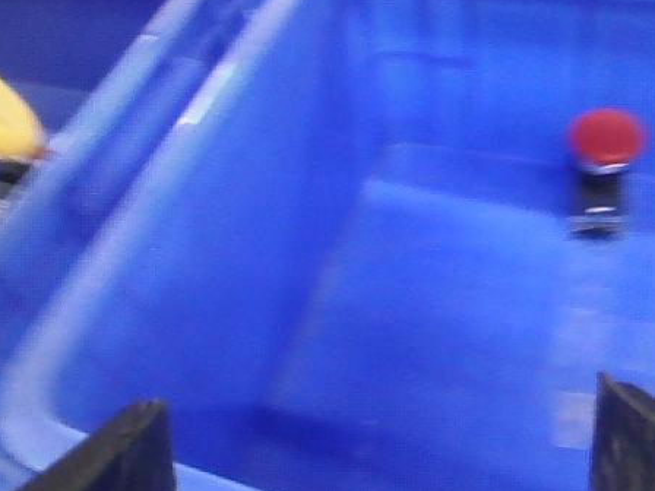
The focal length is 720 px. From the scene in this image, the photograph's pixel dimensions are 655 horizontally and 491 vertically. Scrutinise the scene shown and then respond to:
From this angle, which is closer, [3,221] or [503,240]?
[3,221]

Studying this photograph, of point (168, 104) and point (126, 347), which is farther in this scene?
point (168, 104)

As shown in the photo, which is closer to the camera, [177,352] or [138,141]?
[177,352]

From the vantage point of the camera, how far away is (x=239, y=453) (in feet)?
1.27

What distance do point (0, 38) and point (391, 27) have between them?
0.35 metres

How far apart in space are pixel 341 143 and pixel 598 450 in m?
0.35

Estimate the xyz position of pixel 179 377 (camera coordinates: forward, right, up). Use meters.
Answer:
(0.322, -0.065, -0.058)

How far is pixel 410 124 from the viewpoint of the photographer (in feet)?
1.62

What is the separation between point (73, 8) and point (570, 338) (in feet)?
1.38

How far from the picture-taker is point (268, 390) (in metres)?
0.41

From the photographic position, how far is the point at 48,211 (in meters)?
0.31

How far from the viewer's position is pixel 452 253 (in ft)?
1.47

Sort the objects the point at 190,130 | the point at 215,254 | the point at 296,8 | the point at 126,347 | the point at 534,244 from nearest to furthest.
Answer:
the point at 126,347
the point at 190,130
the point at 215,254
the point at 296,8
the point at 534,244

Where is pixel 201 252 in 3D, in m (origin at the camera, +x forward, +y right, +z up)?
(0.320, -0.055, -0.003)

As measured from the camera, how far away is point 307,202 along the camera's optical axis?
1.354ft

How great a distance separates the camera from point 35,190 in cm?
30.2

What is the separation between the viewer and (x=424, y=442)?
379mm

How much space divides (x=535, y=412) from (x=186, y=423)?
0.18 m

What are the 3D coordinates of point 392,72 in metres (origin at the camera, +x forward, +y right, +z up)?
(0.462, 0.042, 0.111)

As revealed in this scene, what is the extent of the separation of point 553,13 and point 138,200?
0.803ft

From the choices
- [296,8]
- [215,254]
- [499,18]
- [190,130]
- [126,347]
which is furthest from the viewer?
[499,18]

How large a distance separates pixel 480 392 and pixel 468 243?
102 mm

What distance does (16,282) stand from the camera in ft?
1.00
